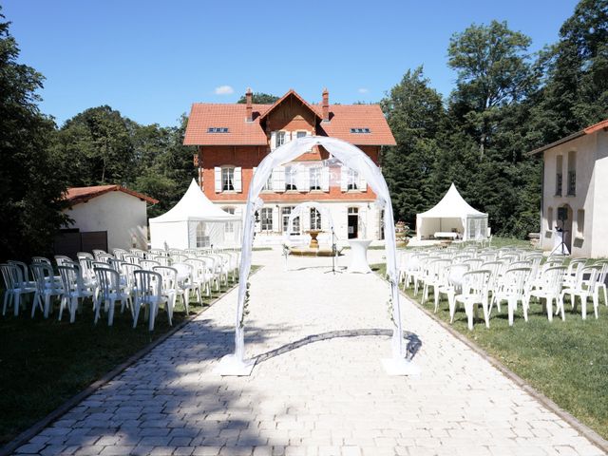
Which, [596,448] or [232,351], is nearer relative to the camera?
[596,448]

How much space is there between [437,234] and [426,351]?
2538cm

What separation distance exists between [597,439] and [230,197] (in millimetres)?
27819

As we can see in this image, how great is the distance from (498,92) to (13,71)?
3781 centimetres

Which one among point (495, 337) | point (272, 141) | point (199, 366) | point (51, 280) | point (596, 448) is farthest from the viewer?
point (272, 141)

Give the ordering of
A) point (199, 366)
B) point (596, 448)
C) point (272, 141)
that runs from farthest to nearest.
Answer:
point (272, 141) → point (199, 366) → point (596, 448)

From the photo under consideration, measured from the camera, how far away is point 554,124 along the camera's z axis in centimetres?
3247

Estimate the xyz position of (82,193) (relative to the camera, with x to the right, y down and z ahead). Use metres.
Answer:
(-9.90, -1.55, 21.33)

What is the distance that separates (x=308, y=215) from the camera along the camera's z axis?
30.8m

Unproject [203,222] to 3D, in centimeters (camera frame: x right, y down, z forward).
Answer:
(-467, -24, 2225)

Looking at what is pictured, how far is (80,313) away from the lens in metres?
8.38

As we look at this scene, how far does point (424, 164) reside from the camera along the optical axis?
41.2m

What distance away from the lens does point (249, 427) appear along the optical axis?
12.8 feet

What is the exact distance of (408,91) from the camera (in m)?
46.4

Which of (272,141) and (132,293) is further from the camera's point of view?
(272,141)

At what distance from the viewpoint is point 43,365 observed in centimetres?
552

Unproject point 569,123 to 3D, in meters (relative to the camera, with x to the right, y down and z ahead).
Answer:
(18.02, -7.06, 32.44)

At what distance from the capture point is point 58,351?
240 inches

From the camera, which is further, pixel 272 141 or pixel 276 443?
pixel 272 141

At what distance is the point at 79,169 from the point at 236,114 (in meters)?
10.4

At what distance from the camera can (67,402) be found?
175 inches

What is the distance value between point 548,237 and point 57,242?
76.6 feet

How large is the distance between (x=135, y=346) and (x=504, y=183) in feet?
112
